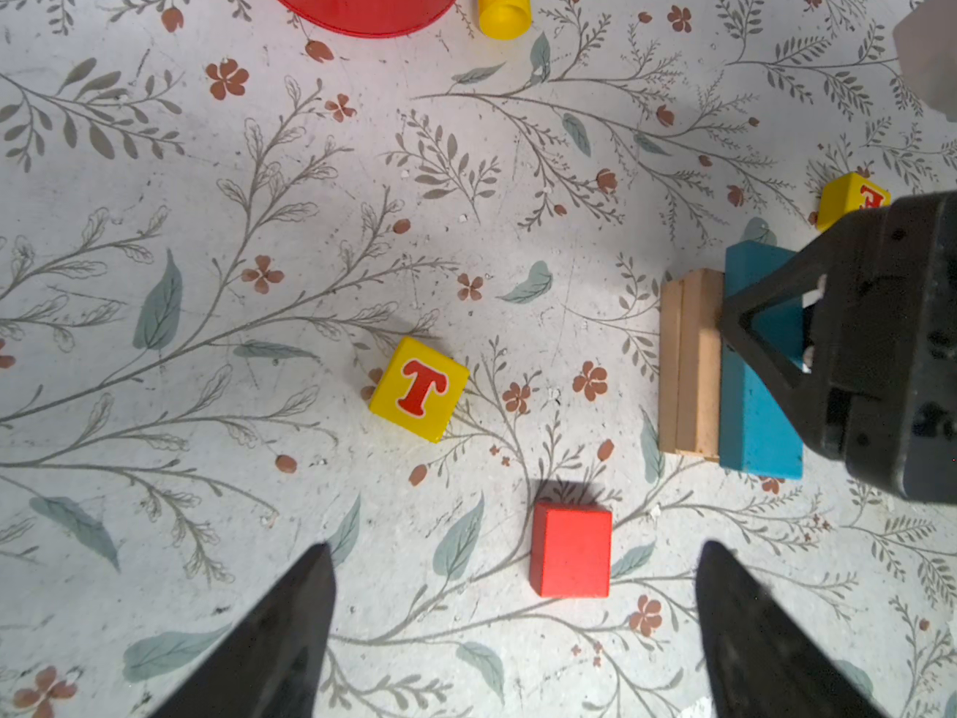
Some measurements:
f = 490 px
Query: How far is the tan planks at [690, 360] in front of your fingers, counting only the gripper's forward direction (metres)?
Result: Around 0.119 m forward.
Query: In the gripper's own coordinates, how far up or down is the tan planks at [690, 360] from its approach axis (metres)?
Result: Move 0.036 m down.
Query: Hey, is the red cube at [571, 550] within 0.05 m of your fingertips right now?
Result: No.
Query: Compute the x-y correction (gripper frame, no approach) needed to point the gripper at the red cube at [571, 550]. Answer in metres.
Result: Shift 0.024 m right and 0.087 m down.
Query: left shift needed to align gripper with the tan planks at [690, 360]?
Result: No.
